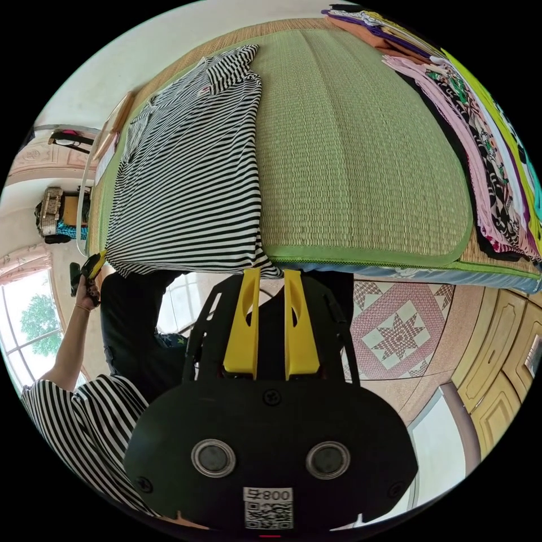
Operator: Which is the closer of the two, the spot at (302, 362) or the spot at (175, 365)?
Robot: The spot at (302, 362)
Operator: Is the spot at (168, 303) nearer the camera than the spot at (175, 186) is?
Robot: Nope
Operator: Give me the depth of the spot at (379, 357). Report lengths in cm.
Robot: ~76.4 cm
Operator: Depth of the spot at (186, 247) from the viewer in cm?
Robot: ~25.5 cm
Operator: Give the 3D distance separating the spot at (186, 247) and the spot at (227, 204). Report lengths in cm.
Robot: ~10.7 cm
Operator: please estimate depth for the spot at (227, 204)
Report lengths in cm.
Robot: ~22.2 cm
